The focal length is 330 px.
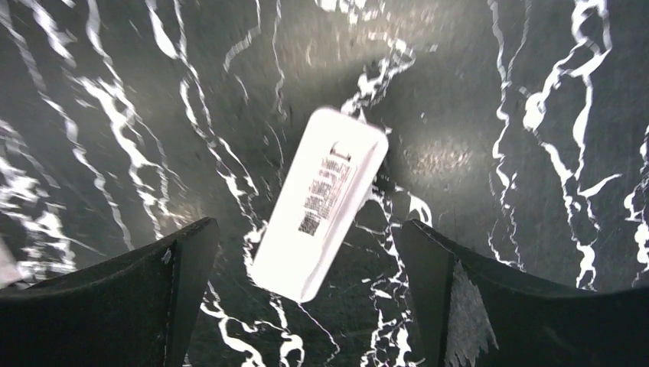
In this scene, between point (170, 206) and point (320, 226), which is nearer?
point (320, 226)

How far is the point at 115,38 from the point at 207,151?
3.41 inches

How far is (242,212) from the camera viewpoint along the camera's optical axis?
0.765ft

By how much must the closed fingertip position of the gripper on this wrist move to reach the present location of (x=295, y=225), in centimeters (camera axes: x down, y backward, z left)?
(0.7, -6.0, 1.1)

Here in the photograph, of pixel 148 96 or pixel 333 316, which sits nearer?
pixel 148 96

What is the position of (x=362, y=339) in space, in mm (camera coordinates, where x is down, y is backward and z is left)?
(121, -261, -29)

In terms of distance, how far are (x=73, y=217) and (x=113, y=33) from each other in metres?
0.140

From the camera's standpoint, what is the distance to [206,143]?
0.718 feet

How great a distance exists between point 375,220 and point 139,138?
0.169 meters

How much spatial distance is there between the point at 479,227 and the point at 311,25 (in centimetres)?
16.7

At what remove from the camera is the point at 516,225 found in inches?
8.60

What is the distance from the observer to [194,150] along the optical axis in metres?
0.221

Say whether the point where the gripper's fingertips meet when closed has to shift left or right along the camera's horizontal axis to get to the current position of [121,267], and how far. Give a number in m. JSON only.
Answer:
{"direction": "left", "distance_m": 0.047}

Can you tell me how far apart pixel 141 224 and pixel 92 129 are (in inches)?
2.89

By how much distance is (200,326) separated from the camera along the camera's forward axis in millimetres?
271

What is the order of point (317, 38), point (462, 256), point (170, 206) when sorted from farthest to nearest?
point (170, 206), point (317, 38), point (462, 256)

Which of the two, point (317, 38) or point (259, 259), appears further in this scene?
point (259, 259)

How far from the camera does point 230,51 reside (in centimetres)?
19.8

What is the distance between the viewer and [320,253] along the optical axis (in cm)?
21.4

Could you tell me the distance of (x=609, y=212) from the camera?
21.0cm

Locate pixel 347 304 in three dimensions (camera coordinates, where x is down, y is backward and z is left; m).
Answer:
(0.089, -0.251, -0.017)

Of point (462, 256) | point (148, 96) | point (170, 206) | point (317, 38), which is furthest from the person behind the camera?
point (170, 206)

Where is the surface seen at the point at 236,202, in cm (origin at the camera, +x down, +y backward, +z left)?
(1.1, -23.1, 6.1)

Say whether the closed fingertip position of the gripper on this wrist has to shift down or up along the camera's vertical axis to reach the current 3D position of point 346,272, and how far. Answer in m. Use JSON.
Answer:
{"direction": "down", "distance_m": 0.045}

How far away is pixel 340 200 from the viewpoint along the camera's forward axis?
0.199 metres

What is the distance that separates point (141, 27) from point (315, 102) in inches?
4.51

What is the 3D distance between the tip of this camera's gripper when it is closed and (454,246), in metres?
0.065
